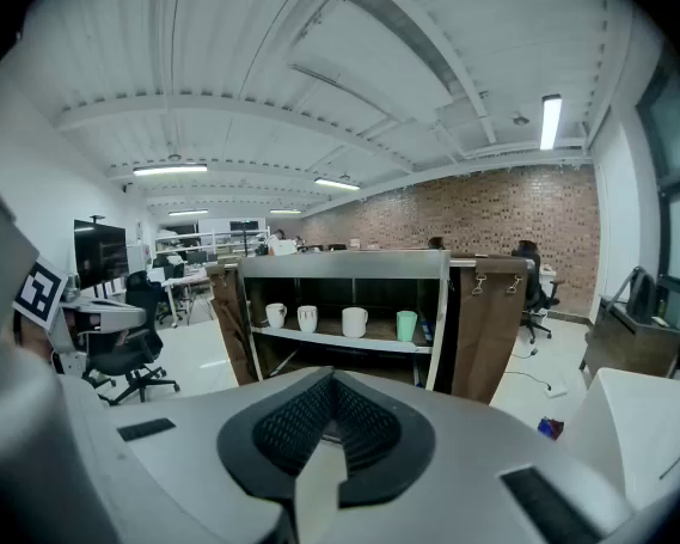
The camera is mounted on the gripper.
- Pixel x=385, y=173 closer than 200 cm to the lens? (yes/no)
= No.
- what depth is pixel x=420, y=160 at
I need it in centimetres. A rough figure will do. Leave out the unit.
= 321
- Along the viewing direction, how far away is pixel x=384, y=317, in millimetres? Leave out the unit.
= 808
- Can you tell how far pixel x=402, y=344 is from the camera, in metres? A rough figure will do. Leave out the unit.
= 0.56
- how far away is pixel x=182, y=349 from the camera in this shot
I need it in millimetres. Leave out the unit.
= 1727
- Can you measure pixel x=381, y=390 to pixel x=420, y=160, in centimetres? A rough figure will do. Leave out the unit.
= 422
